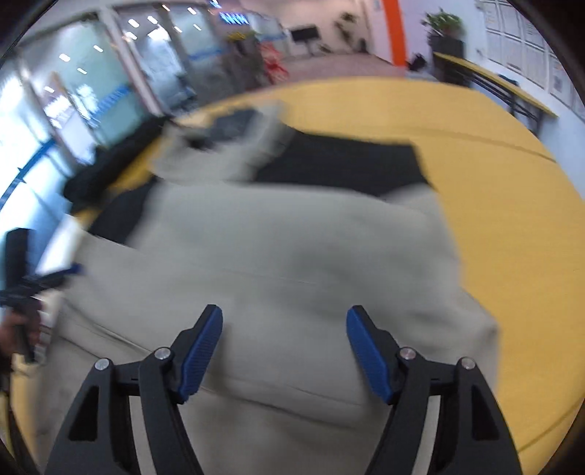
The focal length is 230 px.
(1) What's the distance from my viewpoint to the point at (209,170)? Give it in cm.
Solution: The camera is 25.2 cm from the point at (209,170).
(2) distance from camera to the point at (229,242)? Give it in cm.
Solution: The point at (229,242) sits about 16.7 cm away.
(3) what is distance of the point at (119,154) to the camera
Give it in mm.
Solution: It's about 445 mm away.
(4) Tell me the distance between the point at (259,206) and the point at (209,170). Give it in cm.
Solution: 12.2 cm
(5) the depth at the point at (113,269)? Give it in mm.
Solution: 183 mm, roughly.
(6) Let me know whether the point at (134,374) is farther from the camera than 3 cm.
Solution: Yes
